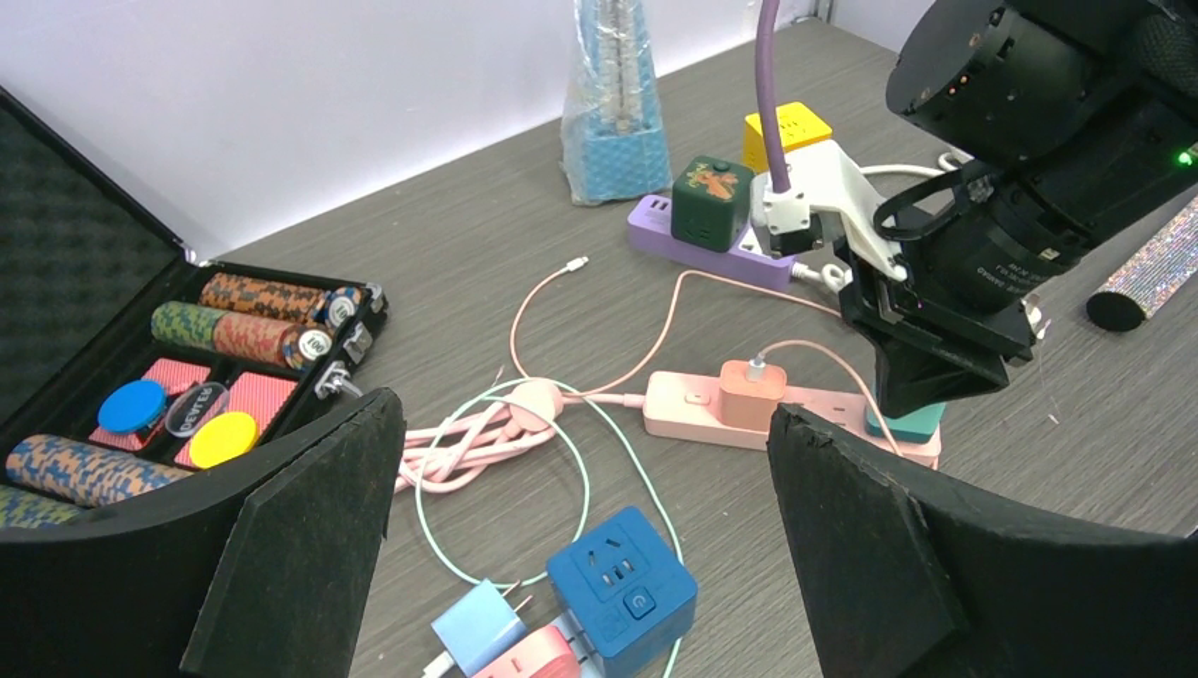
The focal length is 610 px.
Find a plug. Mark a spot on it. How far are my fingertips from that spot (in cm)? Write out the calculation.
Where the fingertips would meet: at (585, 416), depth ≈ 14.9 cm
Plug: at (626, 589), depth ≈ 30.6 cm
Forward = object depth - fingertip depth = 30.6 - 14.9 = 15.7 cm
Right of the fingertips ≈ 1.7 cm
Down from the fingertips ≈ 10.7 cm
Straight-line distance = sqrt(forward^2 + right^2 + down^2) = sqrt(15.7^2 + 1.7^2 + 10.7^2) = 19.1 cm
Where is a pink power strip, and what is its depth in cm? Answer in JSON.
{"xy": [680, 394], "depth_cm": 45.2}
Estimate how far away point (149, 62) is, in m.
0.539
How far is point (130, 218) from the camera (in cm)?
56.1
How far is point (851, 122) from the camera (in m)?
0.707
